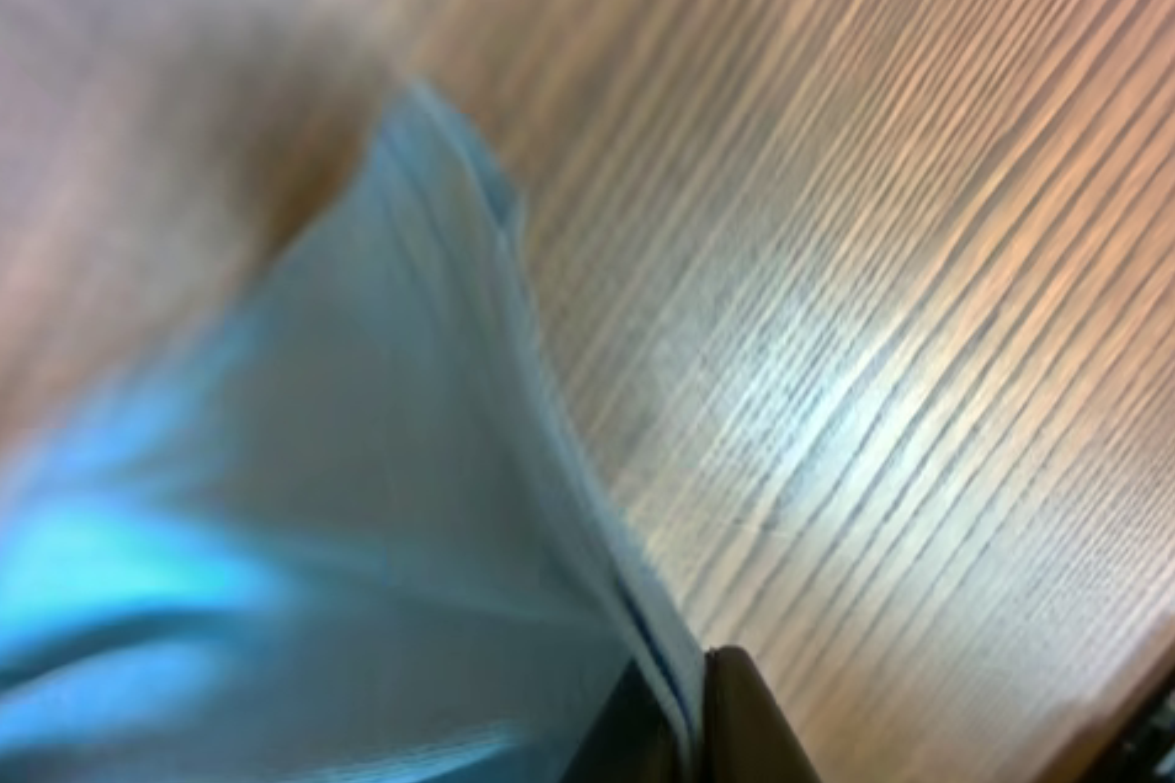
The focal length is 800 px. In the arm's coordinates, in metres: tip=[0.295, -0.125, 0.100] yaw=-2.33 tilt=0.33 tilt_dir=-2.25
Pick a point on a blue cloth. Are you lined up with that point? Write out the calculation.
Blue cloth: at (294, 604)
Going straight down, the gripper lands at: (550, 383)
Offset right in the picture ≈ -0.061 m
Offset up in the picture ≈ -0.046 m
Picture right, in the arm's axes = (cos(yaw), sin(yaw)) = (cos(-2.33), sin(-2.33)) = (-0.688, -0.725)
Picture up, in the arm's axes = (-sin(yaw), cos(yaw)) = (0.725, -0.688)
Move = offset right * picture right + offset up * picture up = -0.061 * (-0.688, -0.725) + (-0.046) * (0.725, -0.688) = (0.009, 0.076) m
Goal = tip + move = (0.295, -0.125) + (0.009, 0.076) = (0.304, -0.049) m
Distance to move = sqrt(0.009^2 + 0.076^2) = 0.077 m
Lined up (within 0.02 m)? 0.077 >= 0.02, so no
